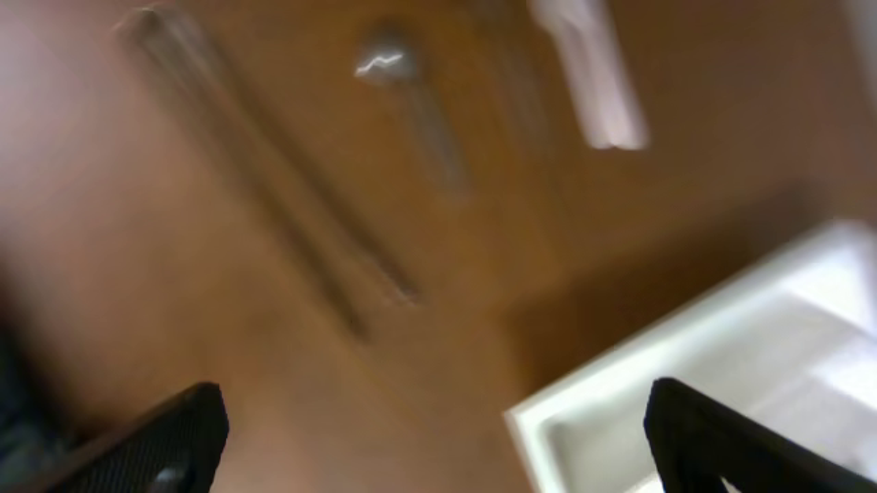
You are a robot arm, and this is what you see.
My hand camera: how far up or down to the metal spoon seen at column 388, row 66 from my aim?
A: down by 0.051 m B: up by 0.051 m
Answer:
B: up by 0.051 m
What is the remaining forward travel for the fingers to reach the metal spoon seen at column 388, row 66?
A: 1.117 m B: 2.410 m C: 0.518 m D: 0.240 m
Answer:
D: 0.240 m
With respect to the gripper, is the metal spoon seen at column 388, row 66 located on the left or on the right?
A: left B: right
Answer:
A: left
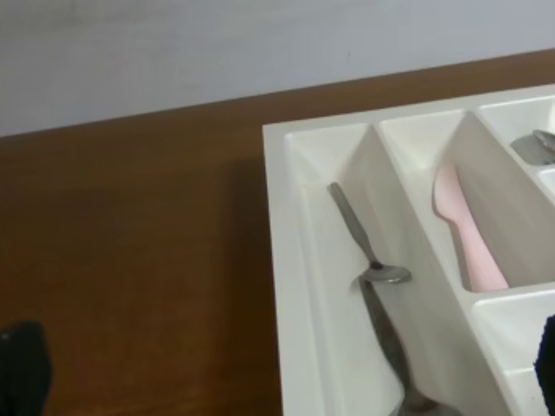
What is the remaining forward travel for the fingers to reach the metal spoon seen at column 383, row 272?
A: 0.093 m B: 0.202 m C: 0.438 m
Answer:
B: 0.202 m
With respect to the gripper, is the metal spoon seen at column 383, row 272 located on the left or on the right?
A: left B: right
Answer:
B: right
